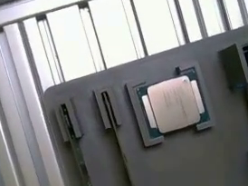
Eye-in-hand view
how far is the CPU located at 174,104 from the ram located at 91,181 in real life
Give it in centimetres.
10.0 cm.
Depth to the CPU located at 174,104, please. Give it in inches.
12.2 in.
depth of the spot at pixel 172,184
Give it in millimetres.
318 mm.
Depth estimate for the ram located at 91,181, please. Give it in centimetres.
31.2 cm.
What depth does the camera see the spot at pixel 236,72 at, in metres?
0.304 m.
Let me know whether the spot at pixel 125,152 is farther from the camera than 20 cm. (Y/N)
Y.
